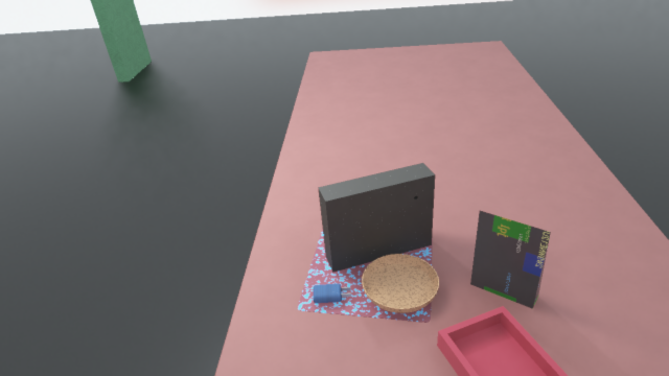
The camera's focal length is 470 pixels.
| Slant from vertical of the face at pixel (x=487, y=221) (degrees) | 0° |
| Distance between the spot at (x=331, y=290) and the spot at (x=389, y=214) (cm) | 15 centimeters |
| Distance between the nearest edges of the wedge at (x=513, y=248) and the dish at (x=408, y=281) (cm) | 5 centimeters |
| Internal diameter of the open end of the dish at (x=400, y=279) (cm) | 12 centimeters |
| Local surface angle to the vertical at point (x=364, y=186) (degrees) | 88° |
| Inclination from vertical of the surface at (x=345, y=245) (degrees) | 0° |
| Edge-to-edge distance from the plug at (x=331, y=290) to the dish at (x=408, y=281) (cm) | 2 centimeters |
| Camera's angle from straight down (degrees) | 56° |
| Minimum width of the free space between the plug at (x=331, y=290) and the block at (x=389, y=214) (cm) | 4 centimeters |
